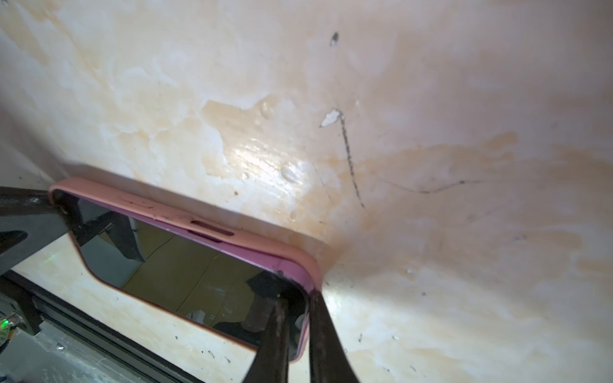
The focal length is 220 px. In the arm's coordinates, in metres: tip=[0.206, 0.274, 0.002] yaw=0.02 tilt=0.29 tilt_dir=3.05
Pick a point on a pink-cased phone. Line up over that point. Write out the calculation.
Pink-cased phone: pixel (267, 253)
Where the gripper would land: (294, 304)
Offset right in the image ~ -0.014 m
Offset up in the image ~ 0.020 m
Image right, in the arm's axes = (cos(yaw), sin(yaw)) = (cos(0.02), sin(0.02)) = (1.000, 0.020)
Image up, in the arm's axes = (-sin(yaw), cos(yaw)) = (-0.020, 1.000)
Move = offset right * image right + offset up * image up = -0.014 * (1.000, 0.020) + 0.020 * (-0.020, 1.000) = (-0.014, 0.020) m
Target = tip + move = (0.206, 0.274) + (-0.014, 0.020) = (0.192, 0.294) m
Length of the move = sqrt((-0.014)**2 + 0.020**2) = 0.024 m
Already lined up (within 0.02 m)? 0.024 >= 0.02, so no
